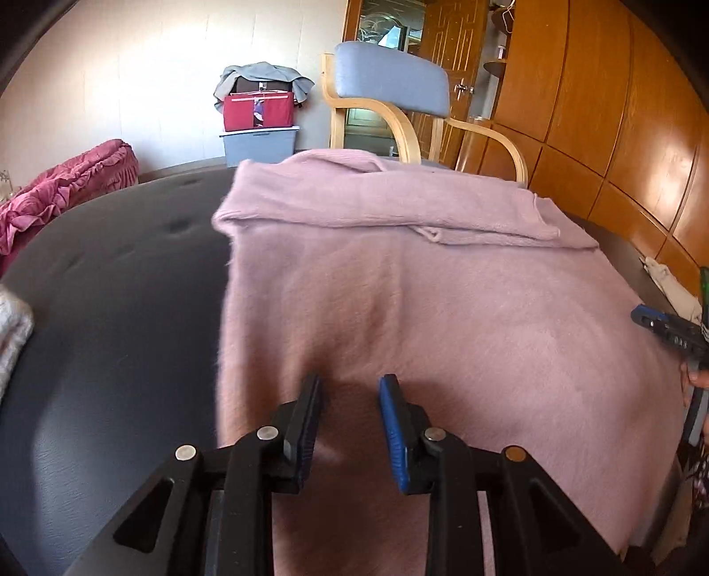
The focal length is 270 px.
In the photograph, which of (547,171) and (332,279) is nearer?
(332,279)

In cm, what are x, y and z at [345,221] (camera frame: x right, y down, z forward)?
(-0.4, -7.4, 22.3)

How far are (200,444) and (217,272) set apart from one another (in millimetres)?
124

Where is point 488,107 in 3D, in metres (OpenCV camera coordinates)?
(1.096, -1.605, 1.515)

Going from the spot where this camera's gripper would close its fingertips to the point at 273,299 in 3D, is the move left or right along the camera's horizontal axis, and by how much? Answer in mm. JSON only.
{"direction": "left", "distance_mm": 46}

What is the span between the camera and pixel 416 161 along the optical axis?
0.468 m

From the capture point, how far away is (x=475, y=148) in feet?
4.548

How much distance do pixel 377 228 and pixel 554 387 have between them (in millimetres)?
187

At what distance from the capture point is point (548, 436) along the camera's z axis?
4.17 inches

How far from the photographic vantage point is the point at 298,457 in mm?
70

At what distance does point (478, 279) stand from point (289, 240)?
0.152 meters

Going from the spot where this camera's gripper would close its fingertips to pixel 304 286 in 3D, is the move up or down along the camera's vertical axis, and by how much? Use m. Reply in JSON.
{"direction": "up", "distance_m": 0.049}

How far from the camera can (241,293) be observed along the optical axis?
15.8cm

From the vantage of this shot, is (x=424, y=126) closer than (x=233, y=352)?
No

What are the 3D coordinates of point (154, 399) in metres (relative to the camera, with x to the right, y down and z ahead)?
(-0.102, 0.047, 0.110)

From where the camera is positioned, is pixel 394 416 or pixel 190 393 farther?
pixel 190 393

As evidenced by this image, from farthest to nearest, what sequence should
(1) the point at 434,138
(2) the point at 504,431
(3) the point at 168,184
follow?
(1) the point at 434,138 → (3) the point at 168,184 → (2) the point at 504,431

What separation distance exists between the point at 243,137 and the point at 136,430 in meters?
2.068

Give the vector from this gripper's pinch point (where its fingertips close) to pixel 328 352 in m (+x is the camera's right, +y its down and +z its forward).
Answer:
(-0.011, -0.013, 0.009)

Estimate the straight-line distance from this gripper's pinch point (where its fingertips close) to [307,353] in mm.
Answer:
26

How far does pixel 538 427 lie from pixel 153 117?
265.4 cm

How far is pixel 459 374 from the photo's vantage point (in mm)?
135

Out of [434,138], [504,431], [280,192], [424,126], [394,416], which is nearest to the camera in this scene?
[394,416]

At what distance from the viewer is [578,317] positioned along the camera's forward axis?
7.03 inches

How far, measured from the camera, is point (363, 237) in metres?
0.220

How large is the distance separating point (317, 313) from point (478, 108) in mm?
2394

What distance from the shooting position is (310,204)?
0.233 meters
